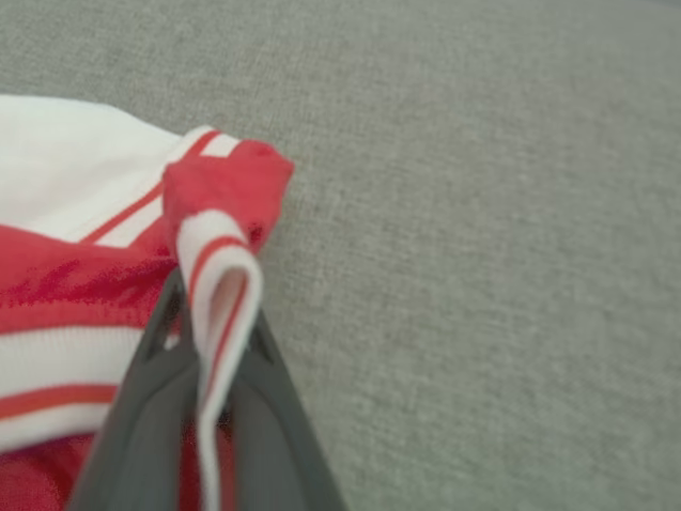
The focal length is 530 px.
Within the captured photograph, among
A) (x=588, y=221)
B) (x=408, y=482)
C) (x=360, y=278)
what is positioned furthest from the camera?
(x=588, y=221)

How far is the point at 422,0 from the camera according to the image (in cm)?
20.4

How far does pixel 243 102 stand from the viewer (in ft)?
0.486

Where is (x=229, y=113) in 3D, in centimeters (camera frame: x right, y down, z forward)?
(-3.1, -4.0, 14.4)

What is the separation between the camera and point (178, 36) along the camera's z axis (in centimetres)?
16.0

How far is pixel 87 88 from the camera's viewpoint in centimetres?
13.9

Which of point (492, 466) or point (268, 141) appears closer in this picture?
point (492, 466)

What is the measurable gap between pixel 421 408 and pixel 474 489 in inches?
0.65

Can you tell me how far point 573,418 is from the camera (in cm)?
11.7

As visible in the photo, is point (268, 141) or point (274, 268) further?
point (268, 141)

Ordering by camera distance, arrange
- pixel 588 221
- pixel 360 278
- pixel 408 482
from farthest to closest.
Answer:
pixel 588 221
pixel 360 278
pixel 408 482

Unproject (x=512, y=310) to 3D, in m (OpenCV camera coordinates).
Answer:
(0.037, 0.012, 0.128)

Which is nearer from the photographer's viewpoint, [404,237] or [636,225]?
[404,237]

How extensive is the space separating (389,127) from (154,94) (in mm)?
68

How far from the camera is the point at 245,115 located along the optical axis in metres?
0.145

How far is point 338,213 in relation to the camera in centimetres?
13.2

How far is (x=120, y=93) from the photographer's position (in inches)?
5.52

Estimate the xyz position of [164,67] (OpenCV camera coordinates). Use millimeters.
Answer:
(-53, -57, 150)

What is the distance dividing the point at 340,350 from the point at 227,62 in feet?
0.321

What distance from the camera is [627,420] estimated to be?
12.0 cm

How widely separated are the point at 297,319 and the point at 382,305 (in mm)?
19

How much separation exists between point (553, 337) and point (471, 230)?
0.030m

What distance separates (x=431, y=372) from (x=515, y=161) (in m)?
0.071
